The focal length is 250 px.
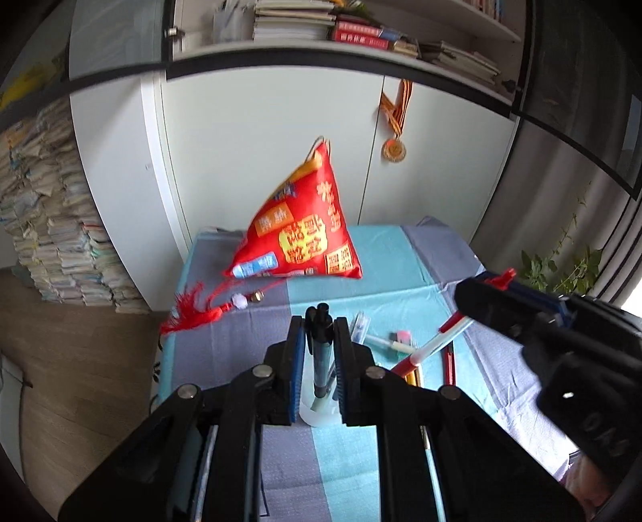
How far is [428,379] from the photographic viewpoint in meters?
0.278

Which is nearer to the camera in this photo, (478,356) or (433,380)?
(433,380)

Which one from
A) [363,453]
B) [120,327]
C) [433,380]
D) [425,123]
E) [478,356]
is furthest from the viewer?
[120,327]

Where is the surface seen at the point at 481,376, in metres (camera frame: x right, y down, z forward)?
(0.233, 0.167, 0.277)

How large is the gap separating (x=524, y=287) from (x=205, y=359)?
326mm

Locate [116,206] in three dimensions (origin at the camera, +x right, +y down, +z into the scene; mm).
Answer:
(-549, -149, 471)

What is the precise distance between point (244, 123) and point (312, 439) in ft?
1.977

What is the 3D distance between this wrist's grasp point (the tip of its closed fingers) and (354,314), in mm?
225

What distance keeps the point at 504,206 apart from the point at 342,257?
81.0 cm

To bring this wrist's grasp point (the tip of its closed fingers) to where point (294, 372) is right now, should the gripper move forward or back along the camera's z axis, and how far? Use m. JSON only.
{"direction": "back", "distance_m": 0.054}

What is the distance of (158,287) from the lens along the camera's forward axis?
705mm

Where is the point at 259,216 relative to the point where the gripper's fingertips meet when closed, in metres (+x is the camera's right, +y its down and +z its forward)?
(-0.082, -0.095, 0.184)

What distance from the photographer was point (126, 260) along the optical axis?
59.8 cm

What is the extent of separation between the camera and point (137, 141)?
385 millimetres

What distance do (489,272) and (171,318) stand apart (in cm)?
37.3

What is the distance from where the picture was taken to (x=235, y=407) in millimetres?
57

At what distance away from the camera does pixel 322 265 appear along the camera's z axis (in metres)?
0.348

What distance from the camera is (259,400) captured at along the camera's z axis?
0.215 ft

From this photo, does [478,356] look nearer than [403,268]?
Yes

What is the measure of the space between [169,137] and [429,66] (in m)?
0.683

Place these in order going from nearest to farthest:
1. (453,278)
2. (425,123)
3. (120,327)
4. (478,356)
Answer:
(478,356) < (453,278) < (425,123) < (120,327)

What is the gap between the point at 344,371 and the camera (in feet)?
0.251

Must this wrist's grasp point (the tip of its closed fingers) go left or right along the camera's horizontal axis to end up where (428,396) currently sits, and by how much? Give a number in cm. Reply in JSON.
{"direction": "right", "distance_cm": 3.5}

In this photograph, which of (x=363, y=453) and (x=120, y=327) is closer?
(x=363, y=453)

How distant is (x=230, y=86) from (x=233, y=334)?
504mm

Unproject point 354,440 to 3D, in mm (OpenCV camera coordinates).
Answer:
(36, 199, 220)

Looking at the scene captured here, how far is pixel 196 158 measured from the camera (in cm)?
51.2
